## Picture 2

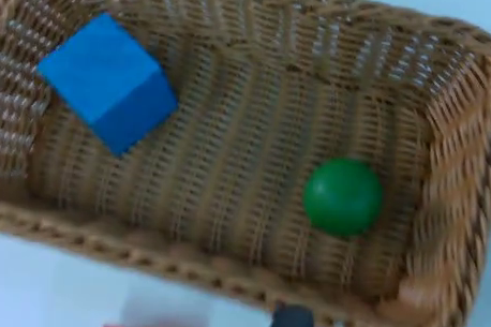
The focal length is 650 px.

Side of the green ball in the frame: right.
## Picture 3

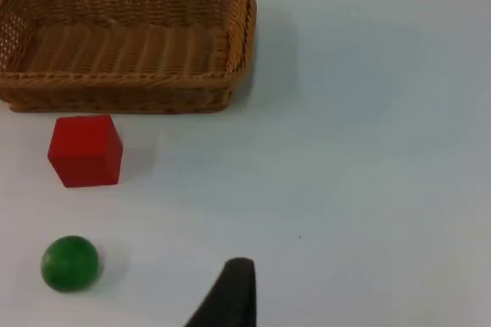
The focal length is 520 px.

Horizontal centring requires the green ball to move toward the right.
